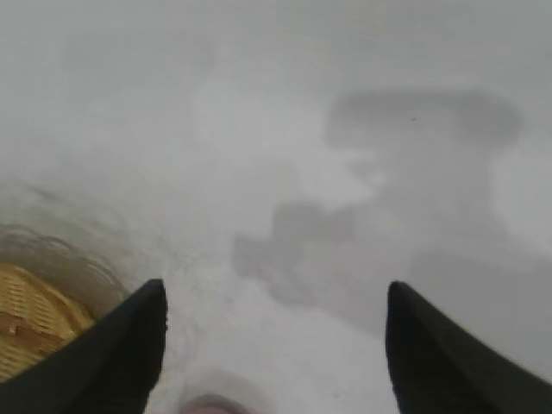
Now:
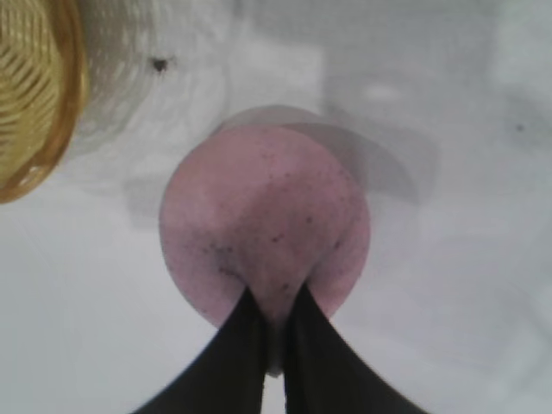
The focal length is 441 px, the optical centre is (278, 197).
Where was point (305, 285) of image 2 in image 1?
moved
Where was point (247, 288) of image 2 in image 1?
moved
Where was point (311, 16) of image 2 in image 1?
[222, 344]
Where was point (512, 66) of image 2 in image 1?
[322, 367]
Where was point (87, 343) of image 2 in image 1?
out of view
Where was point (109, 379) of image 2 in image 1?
out of view
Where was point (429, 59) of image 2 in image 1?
[282, 363]
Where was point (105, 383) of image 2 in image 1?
out of view
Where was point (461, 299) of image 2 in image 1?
out of view
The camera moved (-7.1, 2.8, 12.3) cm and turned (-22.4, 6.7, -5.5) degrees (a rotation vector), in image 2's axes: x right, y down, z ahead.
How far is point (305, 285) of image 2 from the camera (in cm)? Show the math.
Same point in image 1: it moved, so can't triangulate
Depth ≈ 11.5 cm
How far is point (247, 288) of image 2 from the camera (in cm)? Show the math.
Same point in image 1: it moved, so can't triangulate
Depth ≈ 11.3 cm
